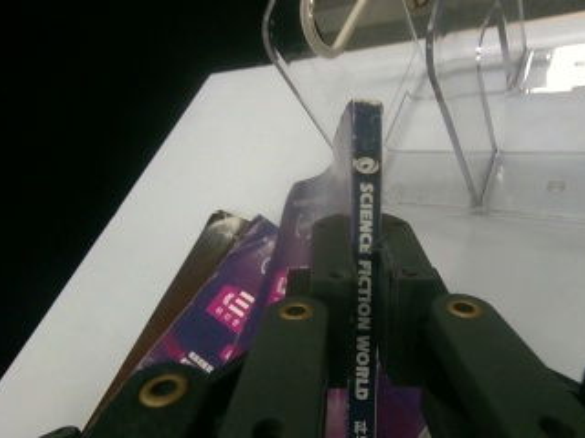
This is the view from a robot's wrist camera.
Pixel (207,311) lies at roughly 290 mm from the camera.
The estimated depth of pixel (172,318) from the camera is 321 mm.
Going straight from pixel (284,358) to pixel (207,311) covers 241 mm.
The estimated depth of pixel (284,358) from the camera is 61 mm.
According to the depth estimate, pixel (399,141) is 303 mm from the camera.
